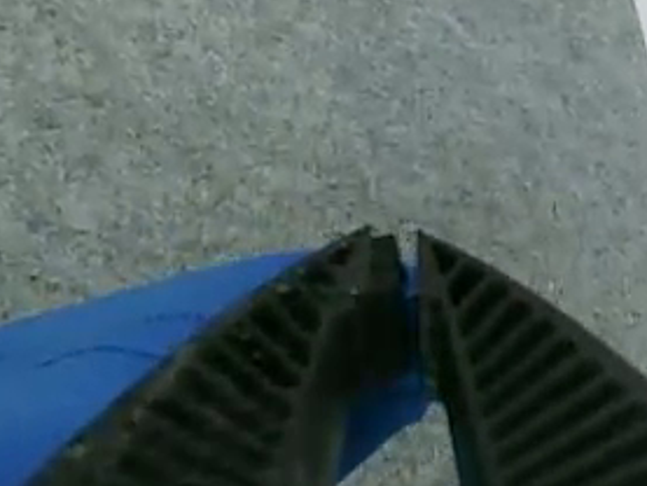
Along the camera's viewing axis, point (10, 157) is 14 in out.
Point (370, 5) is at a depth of 17 in.
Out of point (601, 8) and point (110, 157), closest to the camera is point (110, 157).
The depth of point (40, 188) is 14 in.
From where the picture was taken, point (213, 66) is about 16 in away.
